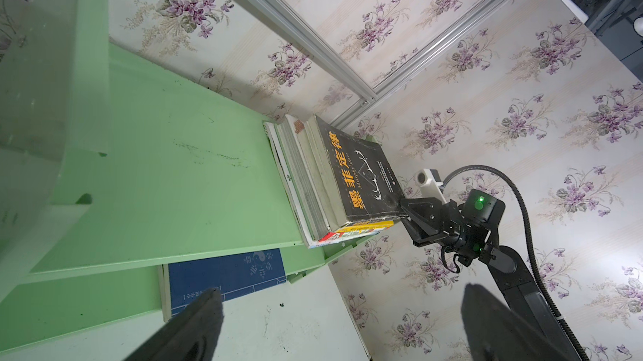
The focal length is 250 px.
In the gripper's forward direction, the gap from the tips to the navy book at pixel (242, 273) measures 192 mm.
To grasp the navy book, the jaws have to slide left.
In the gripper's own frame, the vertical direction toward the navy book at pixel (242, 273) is down.
